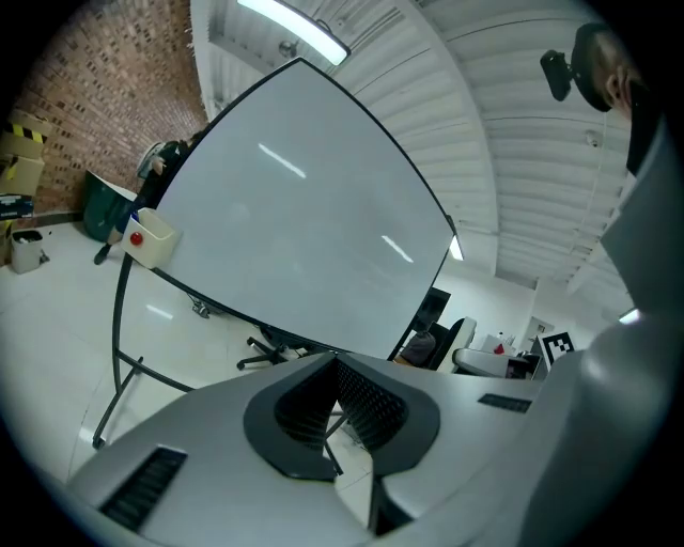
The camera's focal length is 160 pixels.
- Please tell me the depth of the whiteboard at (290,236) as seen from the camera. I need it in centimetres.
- 49.3 cm
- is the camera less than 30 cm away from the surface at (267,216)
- no
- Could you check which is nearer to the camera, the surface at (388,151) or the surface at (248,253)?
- the surface at (248,253)
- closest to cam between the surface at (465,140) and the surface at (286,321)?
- the surface at (286,321)
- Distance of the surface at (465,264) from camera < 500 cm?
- yes
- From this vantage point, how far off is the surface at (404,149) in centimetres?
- 176.3 cm
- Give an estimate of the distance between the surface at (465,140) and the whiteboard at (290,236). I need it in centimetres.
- 203.0 cm
